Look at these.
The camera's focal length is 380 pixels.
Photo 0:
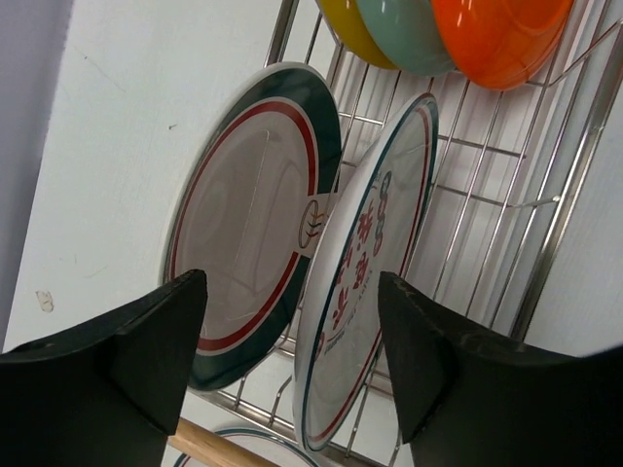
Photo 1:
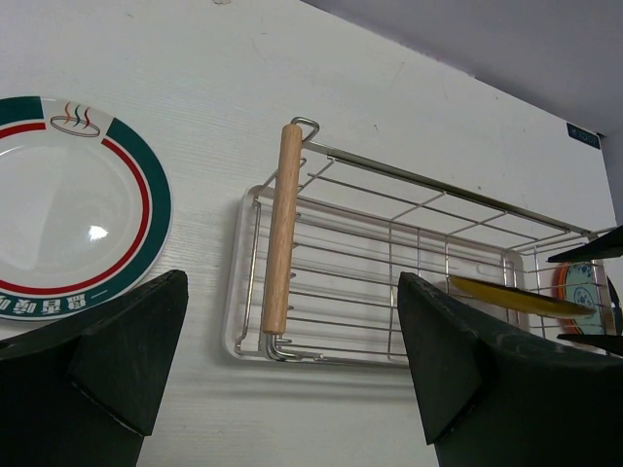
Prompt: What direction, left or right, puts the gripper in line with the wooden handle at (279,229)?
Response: left

